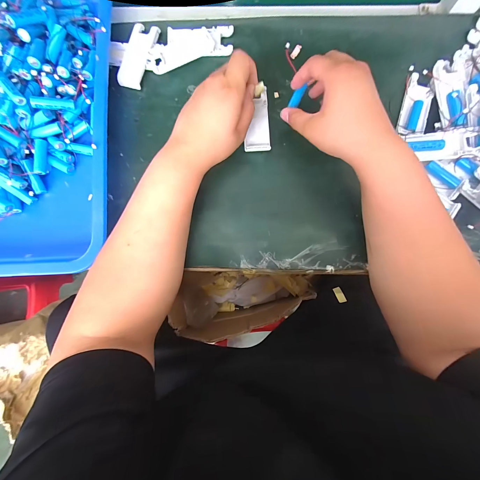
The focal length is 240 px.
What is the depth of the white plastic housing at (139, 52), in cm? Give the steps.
Endpoints: (152, 26), (131, 88)
True size ~ 10.6 cm
Size in pixels = sqrt((152 - 131)**2 + (88 - 26)**2) = 65 px
Depth = focal length * true size / size in pixels = 240 * 10.6 / 65 = 39.1 cm
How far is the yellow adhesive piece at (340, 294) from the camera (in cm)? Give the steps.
Endpoints: (335, 287), (344, 303)
True size ~ 3.8 cm
Size in pixels = sqrt((344 - 335)**2 + (303 - 287)**2) = 18 px
Depth = focal length * true size / size in pixels = 240 * 3.8 / 18 = 50.7 cm
